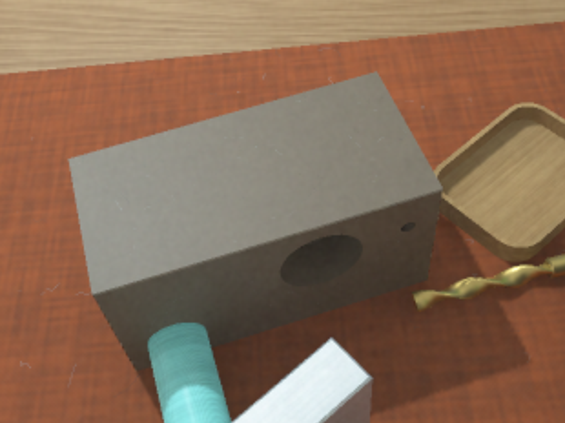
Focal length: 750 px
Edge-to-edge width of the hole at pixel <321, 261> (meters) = 0.030
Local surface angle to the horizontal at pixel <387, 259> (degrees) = 90
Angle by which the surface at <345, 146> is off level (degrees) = 0
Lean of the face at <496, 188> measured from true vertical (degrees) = 90
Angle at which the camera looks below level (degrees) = 55
